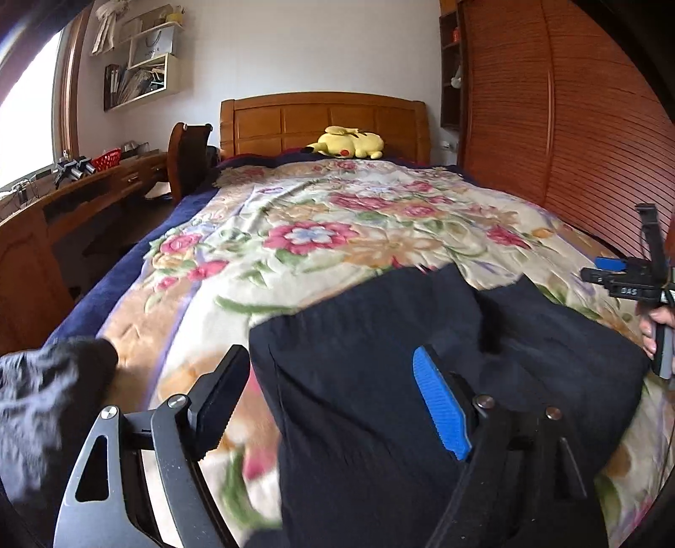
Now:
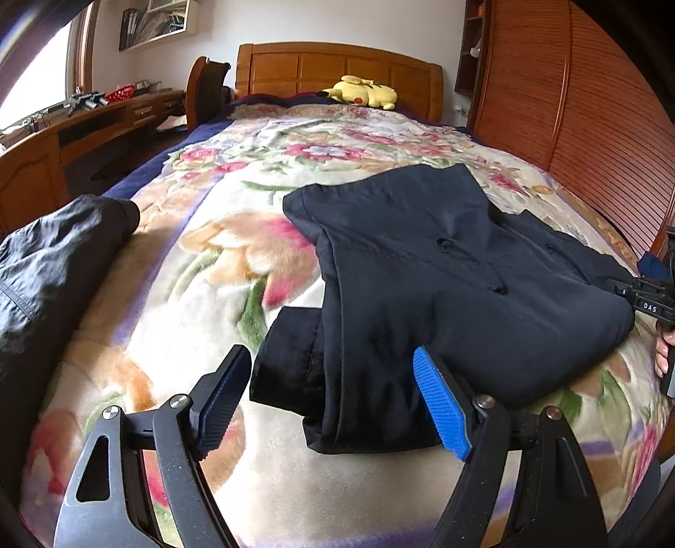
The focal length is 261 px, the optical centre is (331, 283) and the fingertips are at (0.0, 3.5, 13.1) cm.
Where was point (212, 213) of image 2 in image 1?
[187, 350]
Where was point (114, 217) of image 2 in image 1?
[90, 367]
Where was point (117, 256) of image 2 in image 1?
[104, 398]
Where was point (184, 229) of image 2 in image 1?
[162, 371]
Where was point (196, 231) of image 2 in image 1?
[172, 376]
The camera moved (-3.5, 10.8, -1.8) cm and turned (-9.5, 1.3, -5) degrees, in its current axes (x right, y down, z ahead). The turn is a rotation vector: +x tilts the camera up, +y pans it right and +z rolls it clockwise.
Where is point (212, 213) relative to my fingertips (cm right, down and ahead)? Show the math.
Match in image 1: (187, 350)
Lens distortion: too large to triangulate
Estimated depth: about 29.6 cm
Right of the camera: about -14.9 cm
Down from the camera: about -8.8 cm
Offset = (right, down, depth) - fingertips = (-14.9, -8.8, 29.6) - (0.0, 3.5, 13.1) = (-14.9, -12.3, 16.5) cm
Is that point where the fingertips would close? no
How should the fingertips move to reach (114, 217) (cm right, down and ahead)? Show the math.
Match in image 1: (90, 367)
Lens distortion: too large to triangulate
Estimated depth: about 20.4 cm
Right of the camera: about -23.6 cm
Down from the camera: about -7.2 cm
Offset = (right, down, depth) - fingertips = (-23.6, -7.2, 20.4) - (0.0, 3.5, 13.1) = (-23.6, -10.7, 7.3) cm
Is that point where the fingertips would close? no
